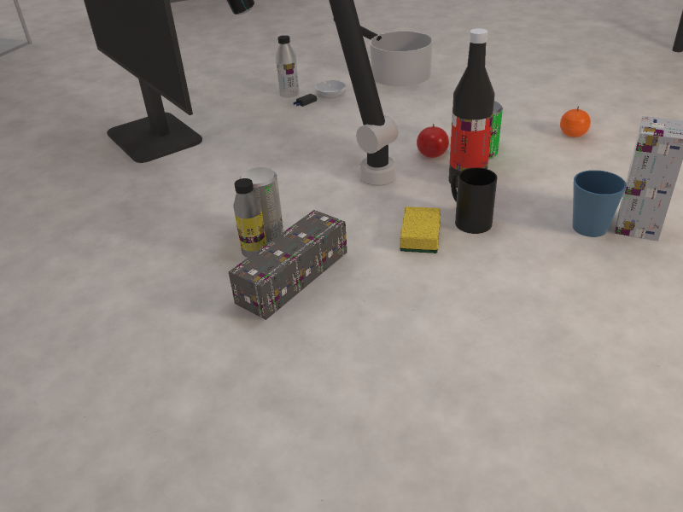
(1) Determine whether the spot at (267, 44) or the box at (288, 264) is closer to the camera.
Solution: the box at (288, 264)
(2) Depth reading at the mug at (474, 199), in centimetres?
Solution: 110.0 cm
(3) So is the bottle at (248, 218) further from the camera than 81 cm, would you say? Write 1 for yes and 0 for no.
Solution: 1
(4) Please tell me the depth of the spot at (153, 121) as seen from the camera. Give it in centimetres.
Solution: 150.7 cm
